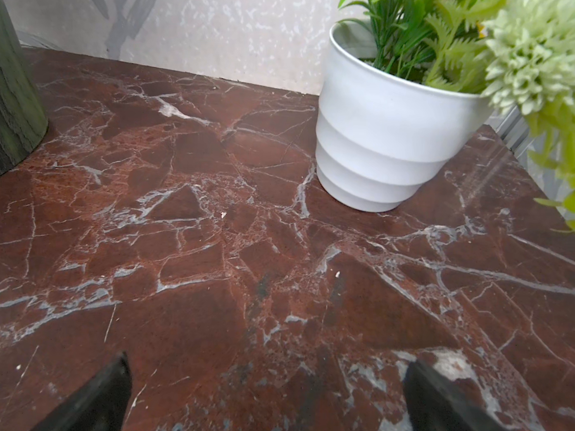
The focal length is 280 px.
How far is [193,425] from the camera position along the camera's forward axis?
14.0 cm

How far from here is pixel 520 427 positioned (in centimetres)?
17.3

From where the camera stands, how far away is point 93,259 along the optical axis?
0.607 ft

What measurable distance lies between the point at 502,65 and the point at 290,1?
0.968 ft

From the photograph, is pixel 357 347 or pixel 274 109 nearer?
pixel 357 347

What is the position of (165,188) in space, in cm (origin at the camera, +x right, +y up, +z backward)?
(-10.9, 2.3, -23.9)

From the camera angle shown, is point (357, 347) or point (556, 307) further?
point (556, 307)

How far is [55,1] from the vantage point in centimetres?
35.3

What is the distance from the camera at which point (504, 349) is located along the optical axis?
7.99 inches

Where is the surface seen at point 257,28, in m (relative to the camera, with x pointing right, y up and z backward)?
(-0.041, 0.236, -0.373)

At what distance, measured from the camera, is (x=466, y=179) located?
32.8 centimetres

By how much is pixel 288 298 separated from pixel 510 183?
0.301 metres

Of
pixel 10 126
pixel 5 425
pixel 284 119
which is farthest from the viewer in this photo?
pixel 284 119

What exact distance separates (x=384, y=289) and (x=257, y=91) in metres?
0.294

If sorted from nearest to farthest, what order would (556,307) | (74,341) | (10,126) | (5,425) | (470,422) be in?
(470,422) → (5,425) → (74,341) → (10,126) → (556,307)

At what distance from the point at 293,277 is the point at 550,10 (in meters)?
0.186

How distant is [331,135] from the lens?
8.85 inches

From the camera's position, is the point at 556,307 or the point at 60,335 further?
the point at 556,307

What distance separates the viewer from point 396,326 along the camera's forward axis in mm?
198

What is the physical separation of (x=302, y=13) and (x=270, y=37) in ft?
0.159

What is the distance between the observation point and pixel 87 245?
0.190m

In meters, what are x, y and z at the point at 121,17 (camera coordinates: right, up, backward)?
(-0.230, 0.256, -0.365)

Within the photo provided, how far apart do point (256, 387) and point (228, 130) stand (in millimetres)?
244
